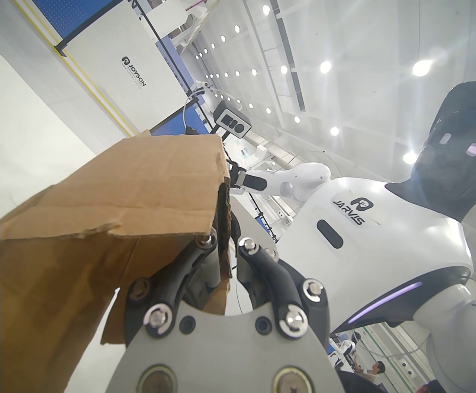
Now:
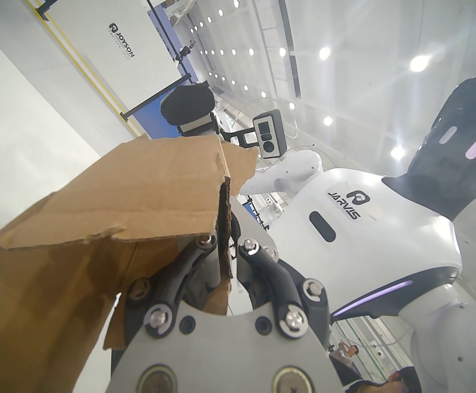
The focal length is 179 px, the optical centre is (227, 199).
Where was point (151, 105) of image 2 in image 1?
[161, 128]
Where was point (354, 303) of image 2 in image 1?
[367, 308]
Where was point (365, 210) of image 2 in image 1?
[369, 215]
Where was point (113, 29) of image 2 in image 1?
[126, 62]
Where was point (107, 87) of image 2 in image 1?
[122, 114]
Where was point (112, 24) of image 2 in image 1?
[124, 57]
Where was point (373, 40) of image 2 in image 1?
[373, 50]
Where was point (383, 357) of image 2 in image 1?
[413, 374]
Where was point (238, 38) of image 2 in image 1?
[241, 61]
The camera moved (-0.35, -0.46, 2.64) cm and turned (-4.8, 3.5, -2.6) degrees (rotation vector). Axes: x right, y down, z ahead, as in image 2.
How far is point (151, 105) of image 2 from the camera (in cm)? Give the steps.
In image 1: (161, 128)
Lens distortion: small
Without the rotation = (161, 128) rotated by (4.8, -3.5, 2.6) degrees = (149, 105)
Disparity in x = 149 - 151 = -2 px, too small to triangulate
Depth ~ 256.7 cm
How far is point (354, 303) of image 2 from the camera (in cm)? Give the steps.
In image 1: (367, 308)
Lens distortion: too large to triangulate
Depth ~ 28.3 cm
